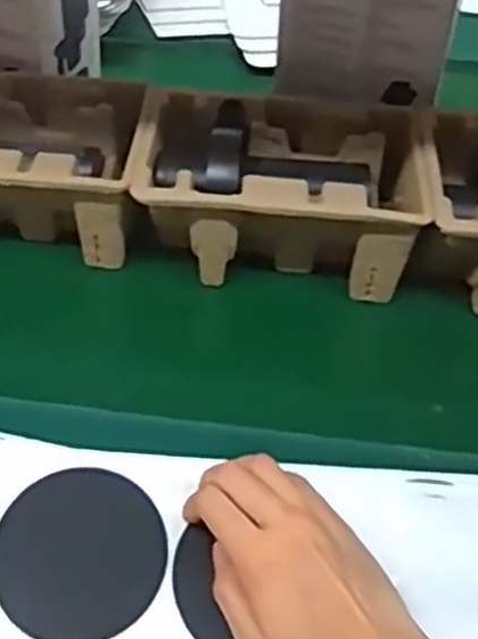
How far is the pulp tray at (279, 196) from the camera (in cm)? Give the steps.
Opposite edges: (127, 181), (433, 212)
True size ≈ 25.9 cm
Size in pixels = √((433 - 127)² + (212 - 181)²) = 308 px
Focal length ≈ 810 px
Depth = focal length · true size / size in pixels = 810 · 25.9 / 308 = 68.1 cm
